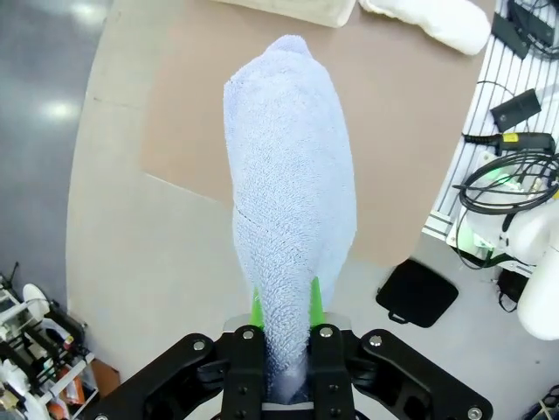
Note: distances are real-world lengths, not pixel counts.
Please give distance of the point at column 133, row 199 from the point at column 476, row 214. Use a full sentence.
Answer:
A string stretched from the point at column 133, row 199 to the point at column 476, row 214 would measure 1.6 meters.
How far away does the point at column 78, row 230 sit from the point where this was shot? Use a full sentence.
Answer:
The point at column 78, row 230 is at a depth of 1.8 meters.
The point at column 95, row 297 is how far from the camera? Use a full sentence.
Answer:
Relative to the camera, the point at column 95, row 297 sits at a depth of 1.9 meters.
